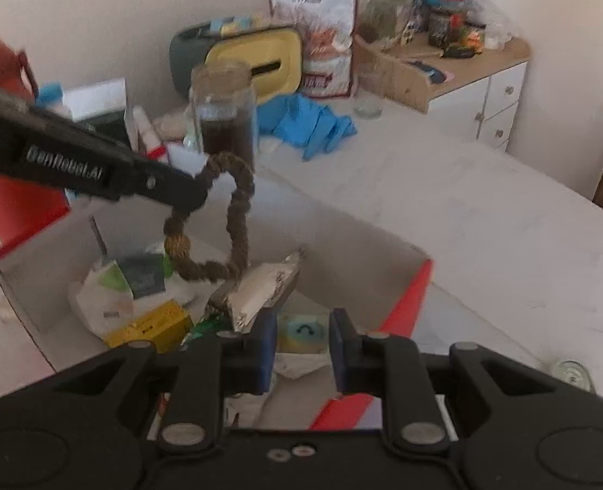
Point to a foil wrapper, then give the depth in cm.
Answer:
(267, 287), 31.8 cm

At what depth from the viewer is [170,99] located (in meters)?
0.70

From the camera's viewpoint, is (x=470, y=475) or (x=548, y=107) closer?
(x=470, y=475)

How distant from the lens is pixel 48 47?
49.8 centimetres

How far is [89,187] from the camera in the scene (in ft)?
0.44

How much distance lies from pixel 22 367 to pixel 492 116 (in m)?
1.07

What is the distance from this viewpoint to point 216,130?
36.2 centimetres

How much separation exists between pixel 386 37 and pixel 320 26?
0.28 meters

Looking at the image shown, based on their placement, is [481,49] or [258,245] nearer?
[258,245]

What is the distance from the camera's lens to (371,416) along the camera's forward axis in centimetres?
28.6

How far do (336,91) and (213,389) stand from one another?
0.69 m

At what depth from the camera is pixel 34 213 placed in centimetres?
36.2

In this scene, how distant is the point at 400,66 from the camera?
0.66 metres

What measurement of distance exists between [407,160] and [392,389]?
50.9 cm

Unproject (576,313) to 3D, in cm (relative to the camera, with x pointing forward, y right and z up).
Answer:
(34.2, 27.9, -7.4)

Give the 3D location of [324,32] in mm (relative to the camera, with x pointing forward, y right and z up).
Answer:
(612, 38, 353)

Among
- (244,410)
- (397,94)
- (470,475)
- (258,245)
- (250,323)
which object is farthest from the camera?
(397,94)

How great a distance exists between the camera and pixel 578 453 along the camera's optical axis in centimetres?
4.6

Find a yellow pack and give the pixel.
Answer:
(150, 328)
